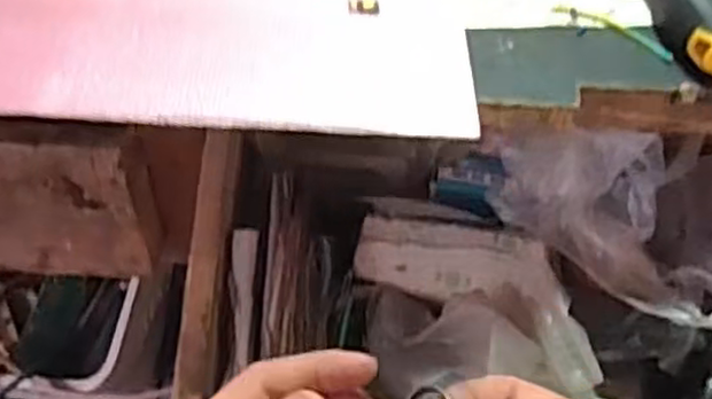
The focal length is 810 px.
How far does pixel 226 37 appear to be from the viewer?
0.369m

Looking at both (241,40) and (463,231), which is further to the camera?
(463,231)

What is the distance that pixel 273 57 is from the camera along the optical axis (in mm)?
362

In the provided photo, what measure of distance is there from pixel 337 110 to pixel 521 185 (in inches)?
6.77

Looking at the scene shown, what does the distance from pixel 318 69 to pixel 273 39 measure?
29 millimetres

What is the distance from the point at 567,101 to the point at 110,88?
0.668 feet

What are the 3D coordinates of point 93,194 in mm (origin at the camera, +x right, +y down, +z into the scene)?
(-152, -4, 471)

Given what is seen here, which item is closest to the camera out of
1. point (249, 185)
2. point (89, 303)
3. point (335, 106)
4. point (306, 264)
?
point (335, 106)

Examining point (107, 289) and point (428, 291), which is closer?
point (428, 291)

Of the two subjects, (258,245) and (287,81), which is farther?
(258,245)

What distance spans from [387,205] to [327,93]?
153mm

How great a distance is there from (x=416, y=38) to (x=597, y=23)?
0.097m

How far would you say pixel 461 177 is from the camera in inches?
20.67

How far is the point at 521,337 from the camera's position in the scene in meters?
0.433

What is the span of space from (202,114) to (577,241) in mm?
239

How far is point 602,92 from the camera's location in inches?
14.94

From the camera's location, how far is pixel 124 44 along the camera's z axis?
1.180ft

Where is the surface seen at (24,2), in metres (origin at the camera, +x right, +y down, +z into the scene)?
(-0.156, -0.093, 0.379)

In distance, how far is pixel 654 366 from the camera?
46.9 cm

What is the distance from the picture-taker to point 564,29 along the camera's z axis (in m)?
0.399

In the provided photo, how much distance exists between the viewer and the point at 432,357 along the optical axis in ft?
1.450

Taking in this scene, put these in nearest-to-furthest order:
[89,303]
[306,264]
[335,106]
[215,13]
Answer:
[335,106] → [215,13] → [306,264] → [89,303]

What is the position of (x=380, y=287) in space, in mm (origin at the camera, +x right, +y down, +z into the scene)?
(14, 50, 468)
